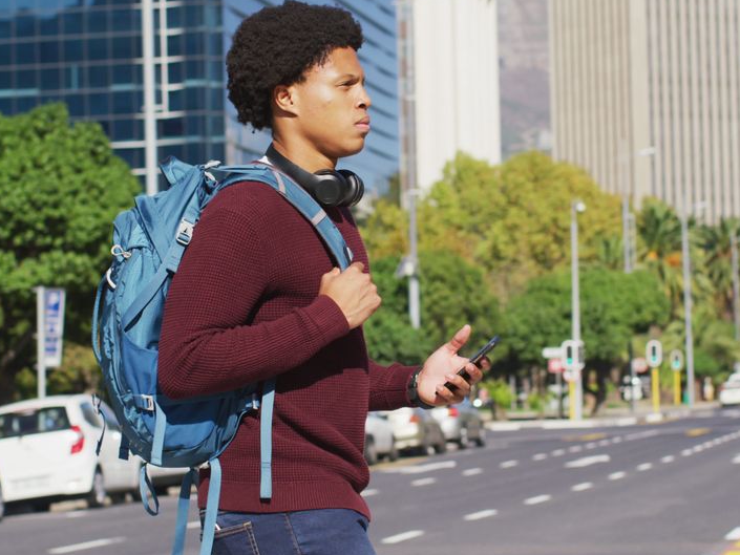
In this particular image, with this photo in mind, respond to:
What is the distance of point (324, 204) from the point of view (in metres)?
3.96

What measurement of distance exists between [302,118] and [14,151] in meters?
42.6

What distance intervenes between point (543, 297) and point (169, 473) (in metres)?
45.7

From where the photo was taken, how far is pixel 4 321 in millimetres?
46910

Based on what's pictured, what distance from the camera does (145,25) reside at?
31275mm

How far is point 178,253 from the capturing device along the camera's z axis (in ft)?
12.2

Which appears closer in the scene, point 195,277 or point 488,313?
point 195,277

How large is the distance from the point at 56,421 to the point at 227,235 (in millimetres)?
21691

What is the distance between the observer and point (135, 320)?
3.70 metres

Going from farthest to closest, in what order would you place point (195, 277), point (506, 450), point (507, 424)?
point (507, 424), point (506, 450), point (195, 277)

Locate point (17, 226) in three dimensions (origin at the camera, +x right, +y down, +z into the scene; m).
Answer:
(-8.38, -1.22, 45.40)

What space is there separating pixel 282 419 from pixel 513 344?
6454 centimetres

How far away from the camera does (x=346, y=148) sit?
404 cm

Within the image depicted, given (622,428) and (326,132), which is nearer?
(326,132)

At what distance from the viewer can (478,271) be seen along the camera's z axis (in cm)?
6609

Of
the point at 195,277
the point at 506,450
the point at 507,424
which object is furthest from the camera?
the point at 507,424

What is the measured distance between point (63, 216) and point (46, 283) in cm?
174

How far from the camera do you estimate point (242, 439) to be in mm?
3736

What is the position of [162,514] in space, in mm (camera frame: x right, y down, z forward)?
(-2465, 2813, 22661)

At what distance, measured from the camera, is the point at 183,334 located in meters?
3.62

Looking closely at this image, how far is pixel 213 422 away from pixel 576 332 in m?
59.1

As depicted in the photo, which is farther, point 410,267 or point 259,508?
point 410,267

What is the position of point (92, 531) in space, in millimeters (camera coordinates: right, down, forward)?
(-2821, 2586, 19461)
